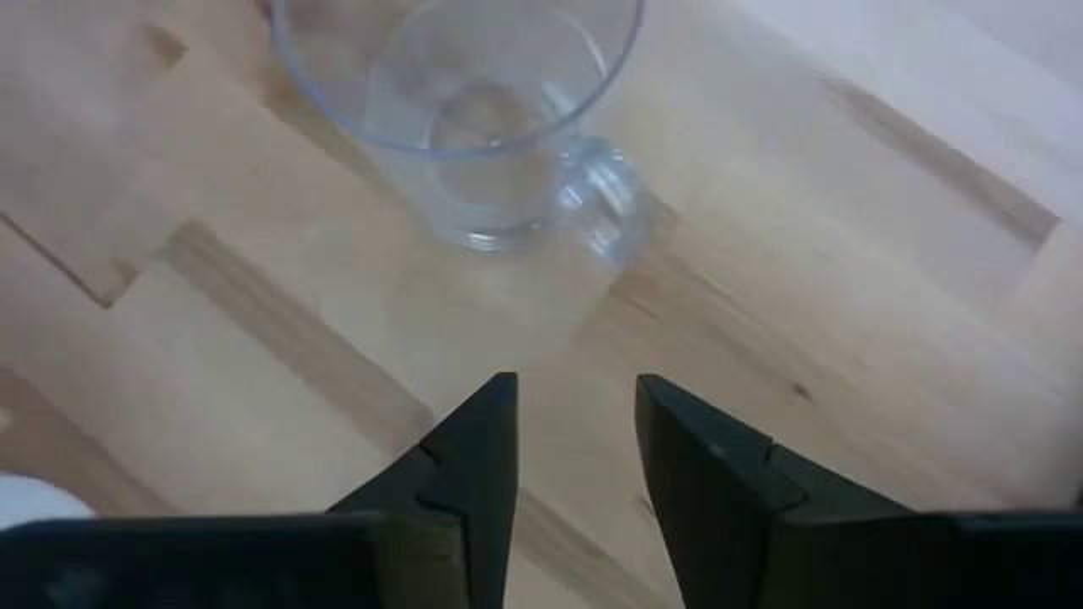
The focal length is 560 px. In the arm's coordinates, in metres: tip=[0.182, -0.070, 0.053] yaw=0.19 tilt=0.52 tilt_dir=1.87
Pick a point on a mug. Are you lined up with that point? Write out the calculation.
Mug: at (461, 83)
Where the gripper would land: (585, 392)
Offset right in the image ≈ -0.043 m
Offset up in the image ≈ 0.107 m
Image right, in the arm's axes = (cos(yaw), sin(yaw)) = (cos(0.19), sin(0.19)) = (0.982, 0.189)
Image up, in the arm's axes = (-sin(yaw), cos(yaw)) = (-0.189, 0.982)
Move = offset right × image right + offset up × image up = -0.043 × (0.982, 0.189) + 0.107 × (-0.189, 0.982) = (-0.062, 0.097) m
Goal = tip + move = (0.182, -0.070) + (-0.062, 0.097) = (0.120, 0.027) m
Length of the move = √((-0.062)² + 0.097²) = 0.115 m
Lined up (within 0.02 m)? 0.115 ≥ 0.02, so no
